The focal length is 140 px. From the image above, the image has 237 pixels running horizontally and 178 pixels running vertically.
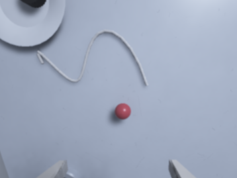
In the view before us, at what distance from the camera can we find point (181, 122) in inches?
13.11

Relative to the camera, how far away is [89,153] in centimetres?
37.2

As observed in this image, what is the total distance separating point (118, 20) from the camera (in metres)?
0.310

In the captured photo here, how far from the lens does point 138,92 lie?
13.06 inches

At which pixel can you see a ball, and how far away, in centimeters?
[122,111], 30.5 centimeters

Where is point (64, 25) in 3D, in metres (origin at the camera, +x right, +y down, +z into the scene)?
(-0.114, -0.136, 0.324)

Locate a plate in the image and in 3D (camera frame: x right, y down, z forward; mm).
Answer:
(14, 12), at (-217, -160, 327)

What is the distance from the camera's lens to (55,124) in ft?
1.206

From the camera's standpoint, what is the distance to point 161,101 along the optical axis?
32.9 centimetres

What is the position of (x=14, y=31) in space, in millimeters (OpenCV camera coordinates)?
(-219, -122, 328)

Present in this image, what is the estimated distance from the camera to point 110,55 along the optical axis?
12.77 inches

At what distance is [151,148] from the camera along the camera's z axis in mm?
352

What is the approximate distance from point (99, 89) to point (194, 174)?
0.331m

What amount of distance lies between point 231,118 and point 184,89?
13.4 centimetres
